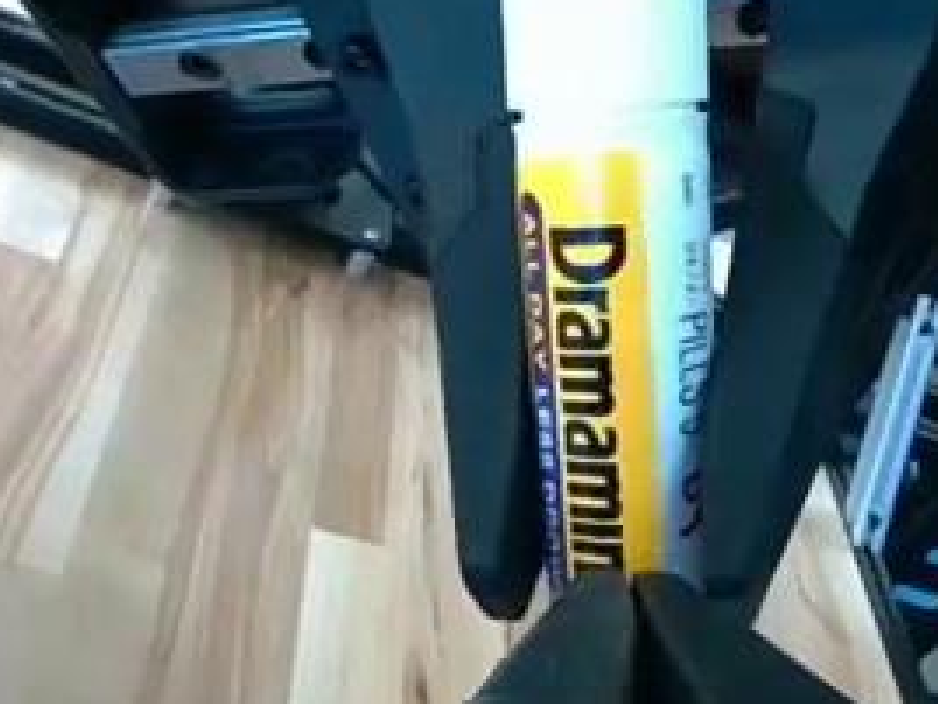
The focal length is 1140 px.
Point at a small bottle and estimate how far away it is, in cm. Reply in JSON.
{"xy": [603, 12], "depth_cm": 11.1}
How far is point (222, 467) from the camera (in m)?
0.476
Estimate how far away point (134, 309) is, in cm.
51.7
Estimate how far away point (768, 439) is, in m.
0.117
